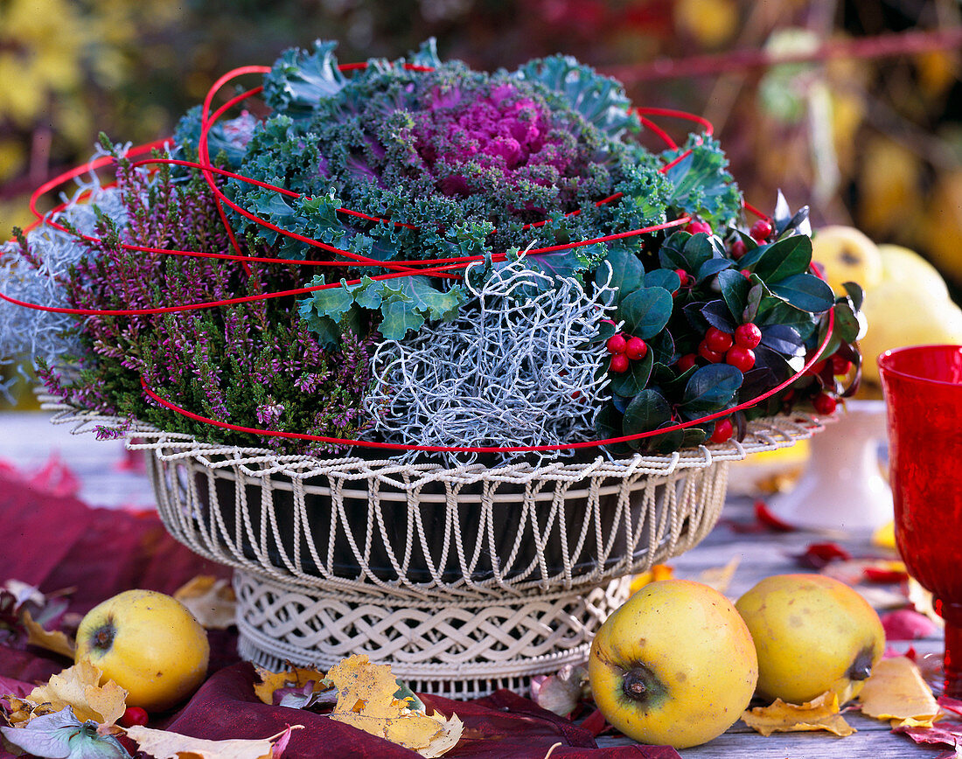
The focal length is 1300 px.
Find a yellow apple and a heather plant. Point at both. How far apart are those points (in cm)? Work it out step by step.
Yellow apple: pixel (672, 664), depth: about 61.0 cm
Heather plant: pixel (202, 339), depth: about 65.3 cm
Offset in the image plane: about 27.7 cm
Depth offset = 65.3 - 61.0 = 4.3 cm
Total distance = sqrt(offset in the image plane^2 + depth offset^2) = sqrt(27.7^2 + 4.3^2) = 28.0 cm
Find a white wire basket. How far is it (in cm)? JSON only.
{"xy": [431, 546], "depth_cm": 64.6}
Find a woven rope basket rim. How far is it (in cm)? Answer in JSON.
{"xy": [424, 474], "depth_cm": 60.8}
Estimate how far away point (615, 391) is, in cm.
64.1
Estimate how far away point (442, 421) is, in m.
0.63
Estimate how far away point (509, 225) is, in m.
0.66
